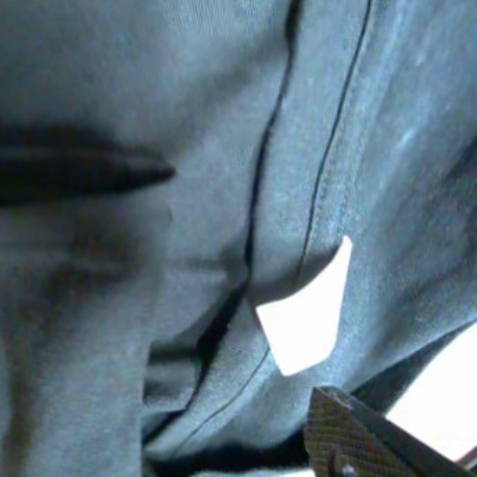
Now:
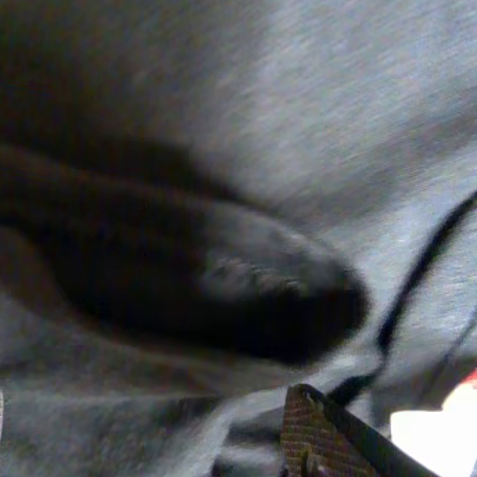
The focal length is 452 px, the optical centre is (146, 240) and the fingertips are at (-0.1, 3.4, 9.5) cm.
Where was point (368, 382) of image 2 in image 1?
[244, 290]
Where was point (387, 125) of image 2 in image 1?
[178, 86]
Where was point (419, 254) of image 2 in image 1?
[250, 180]
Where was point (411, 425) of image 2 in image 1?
[273, 314]
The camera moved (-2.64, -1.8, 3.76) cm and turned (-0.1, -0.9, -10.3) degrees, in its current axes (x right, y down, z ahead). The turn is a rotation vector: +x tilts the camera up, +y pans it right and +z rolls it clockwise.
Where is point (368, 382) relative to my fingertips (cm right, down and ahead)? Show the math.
Same point in image 1: (244, 290)
Lens distortion: small
With the camera's turn undone = (244, 290) rotated by (0.1, 0.9, 10.3) degrees = (241, 307)
Shift in x = 241 - 368 = -127 px
Pixels from centre = 241 - 146 = 95 px
Depth = (focal length * move right - pixels from centre * move ahead) / shift = (452 * (-2.64) - 95 * 3.76) / (-127) = (-1193.28 - 357.2) / (-127) = -1550.48 / (-127) = 12.2 cm
Right of the camera = (x - centre x) * depth / focal length = (368 - 146) * 12.2 / 452 = 6.0 cm
Down from the camera = (y - centre y) * depth / focal length = (382 - 240) * 12.2 / 452 = 3.8 cm
Offset = (right, down, depth) - fingertips = (6.0, 3.8, 12.2) - (-0.1, 3.4, 9.5) = (6.1, 0.4, 2.7) cm
Between the fingers? no
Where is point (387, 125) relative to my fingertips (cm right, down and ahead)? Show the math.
Same point in image 1: (178, 86)
Lens distortion: small
With the camera's turn undone = (178, 86) rotated by (0.1, 0.9, 10.3) degrees = (212, 94)
Shift in x = 212 - 387 = -175 px
Pixels from centre = 212 - 146 = 66 px
Depth = (focal length * move right - pixels from centre * move ahead) / shift = (452 * (-2.64) - 66 * 3.76) / (-175) = (-1193.28 - 248.16) / (-175) = -1441.44 / (-175) = 8.2 cm
Right of the camera = (x - centre x) * depth / focal length = (387 - 146) * 8.2 / 452 = 4.4 cm
Down from the camera = (y - centre y) * depth / focal length = (125 - 240) * 8.2 / 452 = -2.1 cm
Offset = (right, down, depth) - fingertips = (4.4, -2.1, 8.2) - (-0.1, 3.4, 9.5) = (4.5, -5.5, -1.3) cm
Between the fingers? no
